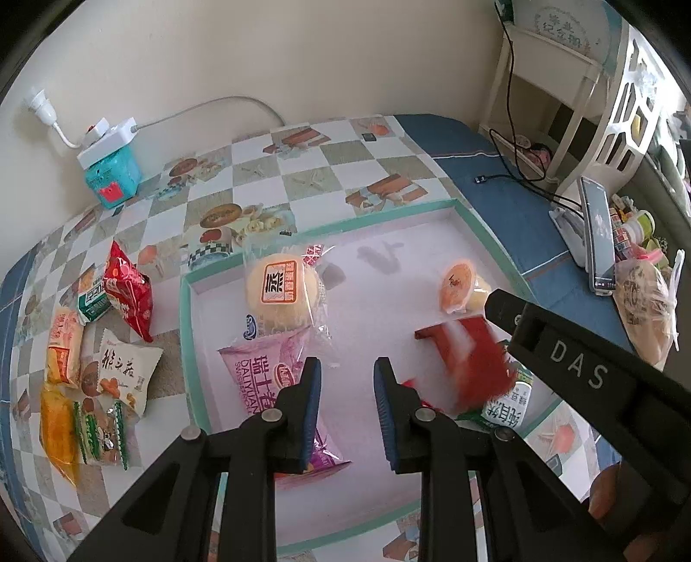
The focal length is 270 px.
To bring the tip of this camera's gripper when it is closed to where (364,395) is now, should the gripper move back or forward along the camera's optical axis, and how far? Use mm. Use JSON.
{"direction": "forward", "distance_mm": 60}

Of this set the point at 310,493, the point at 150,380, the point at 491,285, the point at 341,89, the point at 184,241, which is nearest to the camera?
the point at 310,493

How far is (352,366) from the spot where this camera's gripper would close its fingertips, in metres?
0.074

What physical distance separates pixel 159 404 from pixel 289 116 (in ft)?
1.526

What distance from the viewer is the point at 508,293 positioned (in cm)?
12.3

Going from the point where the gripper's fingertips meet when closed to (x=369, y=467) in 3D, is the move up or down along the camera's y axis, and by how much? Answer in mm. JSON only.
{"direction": "down", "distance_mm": 89}

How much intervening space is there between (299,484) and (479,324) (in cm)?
17.2

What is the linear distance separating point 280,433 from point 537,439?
234 mm

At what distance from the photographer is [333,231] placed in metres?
0.241

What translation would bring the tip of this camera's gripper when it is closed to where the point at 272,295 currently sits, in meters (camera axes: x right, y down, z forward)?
(-0.049, -0.036, 0.048)

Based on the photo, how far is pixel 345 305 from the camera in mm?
227

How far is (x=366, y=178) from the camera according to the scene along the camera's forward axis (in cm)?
31.5

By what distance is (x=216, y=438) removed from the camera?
6.9 centimetres

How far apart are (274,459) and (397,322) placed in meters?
0.171

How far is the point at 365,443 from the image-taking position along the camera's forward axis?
6.80 inches

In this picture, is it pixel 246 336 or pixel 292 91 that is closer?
pixel 246 336

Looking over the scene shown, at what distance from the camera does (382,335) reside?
0.215 metres

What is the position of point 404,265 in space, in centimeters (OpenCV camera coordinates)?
(5.7, -3.0, 24.9)

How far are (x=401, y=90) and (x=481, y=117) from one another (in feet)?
0.712

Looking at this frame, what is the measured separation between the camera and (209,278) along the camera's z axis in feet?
0.720

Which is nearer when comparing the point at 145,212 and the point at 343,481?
the point at 343,481

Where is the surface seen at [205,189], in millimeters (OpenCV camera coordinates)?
(-191, -148, 308)

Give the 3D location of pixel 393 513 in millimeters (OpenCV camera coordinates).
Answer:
(33, 143, 131)

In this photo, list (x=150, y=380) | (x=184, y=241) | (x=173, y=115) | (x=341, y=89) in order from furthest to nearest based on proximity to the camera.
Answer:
(x=341, y=89) → (x=173, y=115) → (x=184, y=241) → (x=150, y=380)

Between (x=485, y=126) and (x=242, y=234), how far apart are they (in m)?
0.565

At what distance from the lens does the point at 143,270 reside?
0.796ft

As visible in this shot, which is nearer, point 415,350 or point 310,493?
point 310,493
